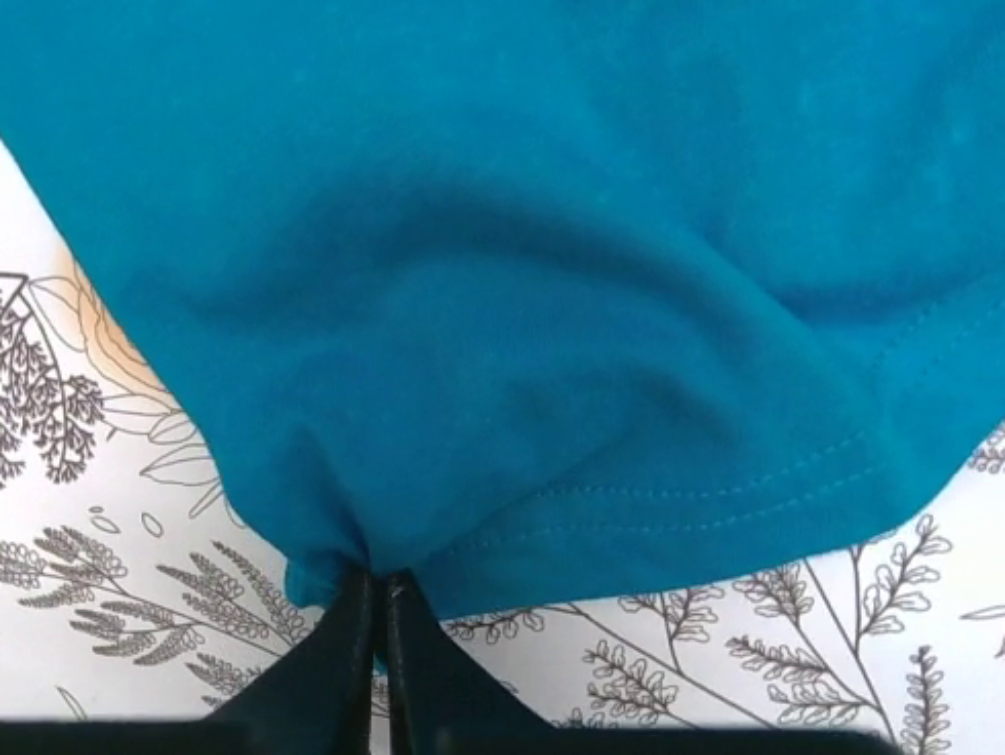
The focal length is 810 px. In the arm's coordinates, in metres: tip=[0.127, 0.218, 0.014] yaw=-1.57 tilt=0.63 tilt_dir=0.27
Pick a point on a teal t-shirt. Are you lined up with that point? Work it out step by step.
Teal t-shirt: pixel (536, 290)
Where the gripper would land if lowered vertically: (384, 580)
Gap right in the picture ≈ 0.026 m
Gap up in the picture ≈ 0.053 m
Picture right, in the arm's axes = (cos(yaw), sin(yaw)) = (cos(-1.57), sin(-1.57)) = (0.001, -1.000)
Picture up, in the arm's axes = (-sin(yaw), cos(yaw)) = (1.000, 0.001)
Move = gap right × picture right + gap up × picture up = 0.026 × (0.001, -1.000) + 0.053 × (1.000, 0.001) = (0.053, -0.026) m
Target = tip + move = (0.127, 0.218) + (0.053, -0.026) = (0.180, 0.192) m
Length of the move = √(0.053² + (-0.026)²) = 0.059 m
Lined up (within 0.02 m)? 0.059 ≥ 0.02, so no
